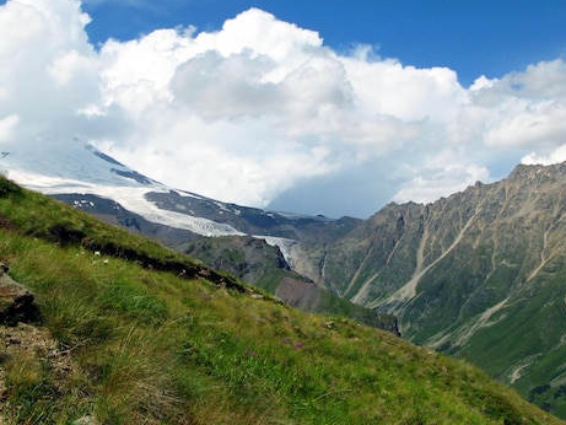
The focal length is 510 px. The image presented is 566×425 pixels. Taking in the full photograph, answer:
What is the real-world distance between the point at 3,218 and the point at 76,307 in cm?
1810

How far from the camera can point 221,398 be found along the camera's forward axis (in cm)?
910

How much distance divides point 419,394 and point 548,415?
56.9 ft

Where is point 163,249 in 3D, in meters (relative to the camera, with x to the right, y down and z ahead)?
(-7.45, 2.34, 31.95)

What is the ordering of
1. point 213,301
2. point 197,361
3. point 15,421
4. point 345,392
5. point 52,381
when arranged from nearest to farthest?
point 15,421, point 52,381, point 197,361, point 345,392, point 213,301

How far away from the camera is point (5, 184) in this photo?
95.2 ft

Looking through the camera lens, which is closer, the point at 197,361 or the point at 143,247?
the point at 197,361

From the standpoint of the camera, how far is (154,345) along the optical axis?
30.4ft

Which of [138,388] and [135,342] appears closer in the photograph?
[138,388]

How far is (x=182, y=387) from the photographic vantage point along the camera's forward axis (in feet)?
27.7

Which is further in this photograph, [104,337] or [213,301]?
[213,301]

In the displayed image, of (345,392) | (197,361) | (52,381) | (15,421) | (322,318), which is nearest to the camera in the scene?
(15,421)

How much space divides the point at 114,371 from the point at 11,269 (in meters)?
3.97

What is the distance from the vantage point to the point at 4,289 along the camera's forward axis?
849cm

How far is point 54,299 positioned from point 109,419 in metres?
3.47

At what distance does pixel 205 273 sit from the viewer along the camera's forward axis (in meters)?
31.2

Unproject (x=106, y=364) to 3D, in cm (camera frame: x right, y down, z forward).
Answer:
(-270, 232, 782)

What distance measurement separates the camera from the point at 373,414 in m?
12.9

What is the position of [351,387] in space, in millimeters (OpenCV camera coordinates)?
(1977, 5062, 15070)

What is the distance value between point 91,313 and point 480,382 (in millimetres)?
22829

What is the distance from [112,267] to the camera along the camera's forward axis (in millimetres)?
16954

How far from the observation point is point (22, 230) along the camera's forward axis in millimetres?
23649

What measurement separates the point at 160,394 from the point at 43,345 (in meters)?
2.01
